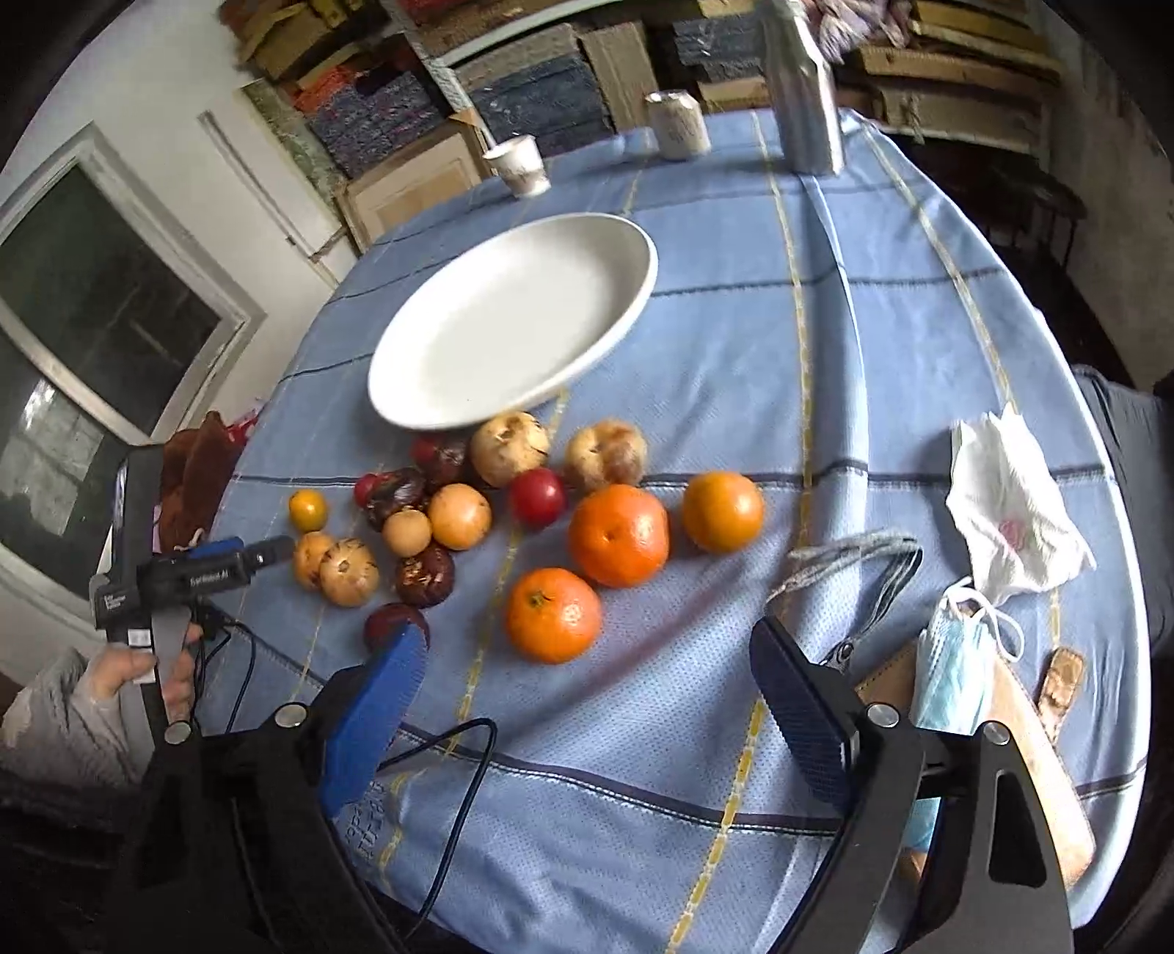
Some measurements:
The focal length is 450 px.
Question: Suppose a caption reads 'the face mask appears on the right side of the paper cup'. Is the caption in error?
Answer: no

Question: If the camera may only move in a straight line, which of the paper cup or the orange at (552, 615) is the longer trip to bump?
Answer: the paper cup

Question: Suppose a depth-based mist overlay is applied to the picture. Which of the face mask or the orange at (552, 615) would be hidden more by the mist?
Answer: the orange

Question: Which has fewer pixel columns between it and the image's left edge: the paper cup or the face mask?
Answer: the paper cup

